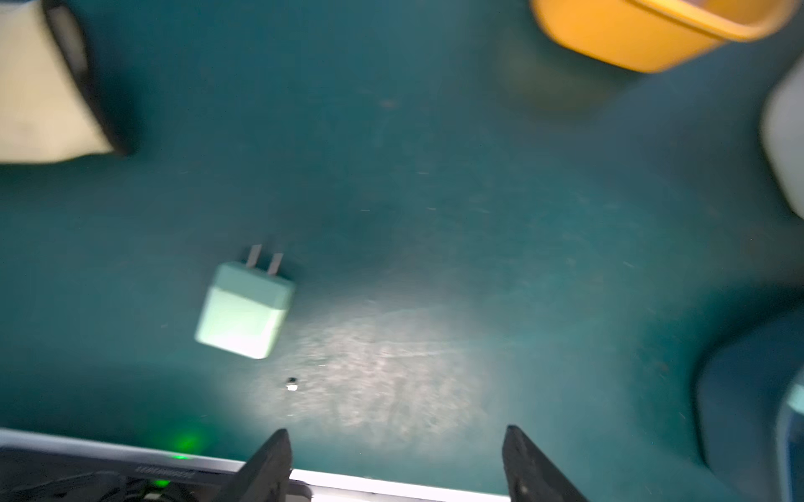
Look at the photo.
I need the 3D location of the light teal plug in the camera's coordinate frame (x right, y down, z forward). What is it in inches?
(-3.5, 0.9, 6.6)
